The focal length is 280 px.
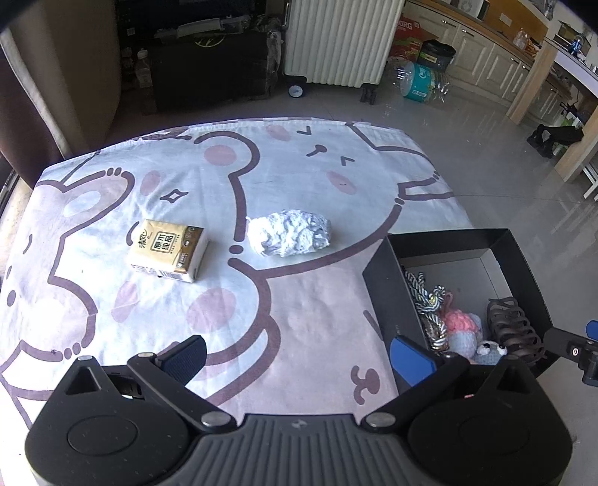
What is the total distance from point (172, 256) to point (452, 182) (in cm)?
76.7

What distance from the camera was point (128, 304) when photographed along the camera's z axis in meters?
0.243

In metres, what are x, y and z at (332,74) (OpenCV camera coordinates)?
(0.116, -0.663, 0.758)

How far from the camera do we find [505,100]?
133.1 centimetres

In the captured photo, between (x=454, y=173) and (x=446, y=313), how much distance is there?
68.4 centimetres

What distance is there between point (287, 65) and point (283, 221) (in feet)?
2.504

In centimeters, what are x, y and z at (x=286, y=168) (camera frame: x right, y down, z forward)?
(-1.5, -14.3, 36.2)

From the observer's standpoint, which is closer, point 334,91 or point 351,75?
point 351,75

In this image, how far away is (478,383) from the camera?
79mm

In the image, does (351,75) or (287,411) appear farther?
(351,75)

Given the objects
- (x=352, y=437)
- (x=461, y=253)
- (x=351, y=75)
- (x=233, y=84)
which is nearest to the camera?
(x=352, y=437)

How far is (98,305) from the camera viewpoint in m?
0.237

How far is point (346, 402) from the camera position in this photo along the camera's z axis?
22.7 centimetres

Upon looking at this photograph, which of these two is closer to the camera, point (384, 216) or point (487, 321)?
point (487, 321)

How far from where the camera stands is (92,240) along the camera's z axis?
27.3cm

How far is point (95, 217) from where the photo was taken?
0.290 meters

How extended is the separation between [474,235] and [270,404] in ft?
0.921

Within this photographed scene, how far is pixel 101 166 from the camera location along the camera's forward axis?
32.8 centimetres

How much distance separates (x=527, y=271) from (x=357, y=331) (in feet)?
0.746

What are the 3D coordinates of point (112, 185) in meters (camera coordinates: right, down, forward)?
(-0.262, -0.123, 0.318)

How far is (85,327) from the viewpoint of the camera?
0.735 ft

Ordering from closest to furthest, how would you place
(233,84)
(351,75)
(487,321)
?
1. (487,321)
2. (233,84)
3. (351,75)

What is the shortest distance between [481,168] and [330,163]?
75.5cm
